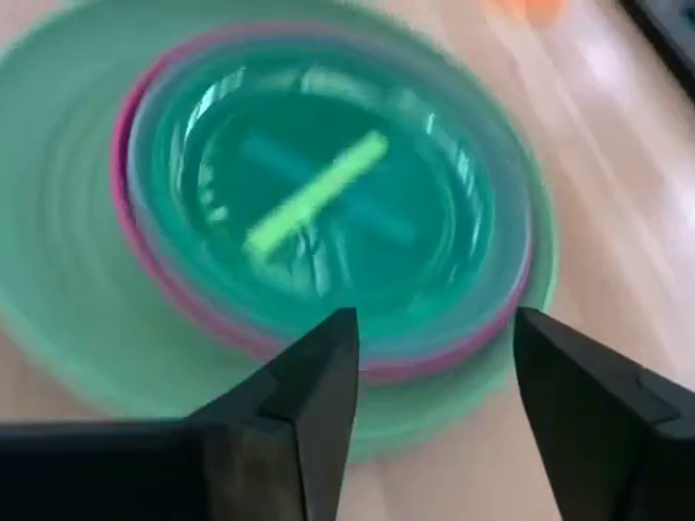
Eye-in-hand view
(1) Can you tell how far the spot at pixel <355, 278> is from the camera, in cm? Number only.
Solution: 20.3
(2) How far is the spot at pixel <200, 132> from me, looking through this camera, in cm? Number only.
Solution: 21.4
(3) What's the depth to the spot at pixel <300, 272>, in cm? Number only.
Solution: 19.6
